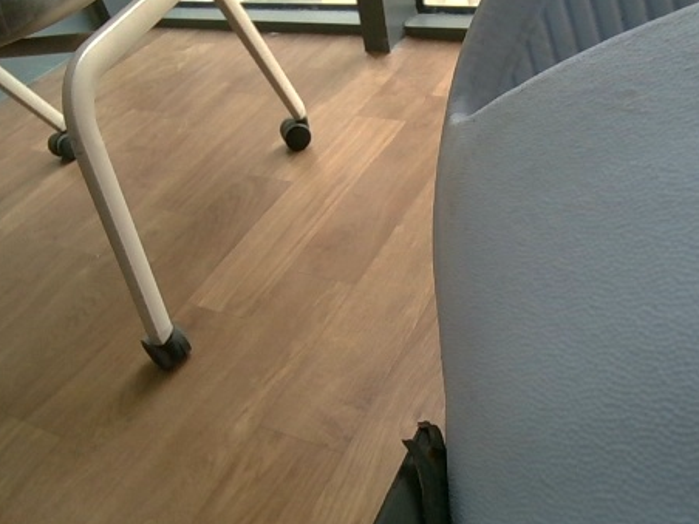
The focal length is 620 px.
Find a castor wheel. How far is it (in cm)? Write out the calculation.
Position in the image: (169, 354)
Edges: (151, 358), (188, 339)
Size in the image = √((188 - 151)² + (358 - 339)²) = 42 px
Physical size ≈ 4.9 cm
Depth = focal length · physical size / size in the image = 620 · 4.9 / 42 = 72.3 cm
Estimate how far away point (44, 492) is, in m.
0.680
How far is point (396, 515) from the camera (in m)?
0.068
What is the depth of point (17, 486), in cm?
69.3
